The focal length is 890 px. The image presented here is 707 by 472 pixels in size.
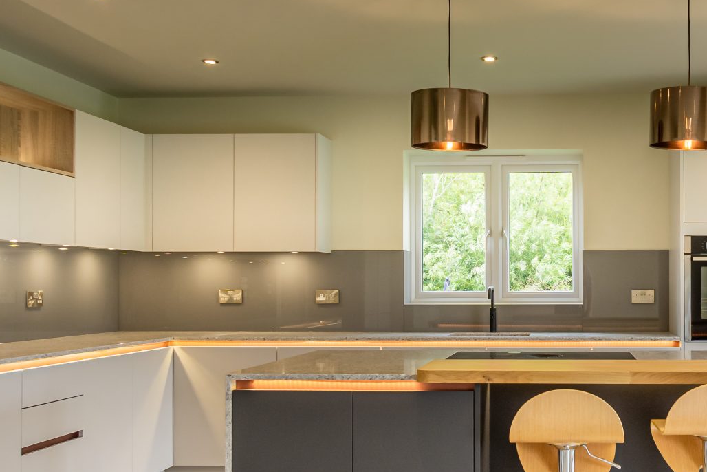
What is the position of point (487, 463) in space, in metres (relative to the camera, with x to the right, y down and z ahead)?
(0.50, 0.84, 3.23)

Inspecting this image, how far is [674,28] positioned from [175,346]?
3373 mm

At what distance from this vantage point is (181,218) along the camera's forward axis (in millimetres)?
6020

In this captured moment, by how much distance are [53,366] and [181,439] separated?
1399 mm

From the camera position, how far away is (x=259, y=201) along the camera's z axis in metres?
5.91

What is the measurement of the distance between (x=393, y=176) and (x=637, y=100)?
170cm

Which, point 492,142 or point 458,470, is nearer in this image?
point 458,470

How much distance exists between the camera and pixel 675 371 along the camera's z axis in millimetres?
2790

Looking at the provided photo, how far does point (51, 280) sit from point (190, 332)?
85 centimetres

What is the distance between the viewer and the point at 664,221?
5.65 meters

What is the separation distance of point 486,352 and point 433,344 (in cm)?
170

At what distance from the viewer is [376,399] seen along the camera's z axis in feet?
10.3

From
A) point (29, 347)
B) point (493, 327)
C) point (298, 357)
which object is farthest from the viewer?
point (493, 327)

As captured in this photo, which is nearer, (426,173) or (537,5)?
(537,5)

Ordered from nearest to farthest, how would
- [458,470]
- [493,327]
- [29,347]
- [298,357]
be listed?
[458,470], [298,357], [29,347], [493,327]

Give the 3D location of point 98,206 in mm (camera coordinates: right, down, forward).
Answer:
(-1419, -158, 5599)

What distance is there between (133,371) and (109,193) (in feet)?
3.81

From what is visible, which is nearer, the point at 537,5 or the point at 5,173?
the point at 537,5

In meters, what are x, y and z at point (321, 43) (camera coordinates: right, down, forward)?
(-0.13, -0.99, 4.79)

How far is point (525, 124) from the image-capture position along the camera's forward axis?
586 cm

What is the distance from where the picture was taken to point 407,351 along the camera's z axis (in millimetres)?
3782

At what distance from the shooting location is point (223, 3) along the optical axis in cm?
419

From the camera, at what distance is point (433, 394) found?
3069mm
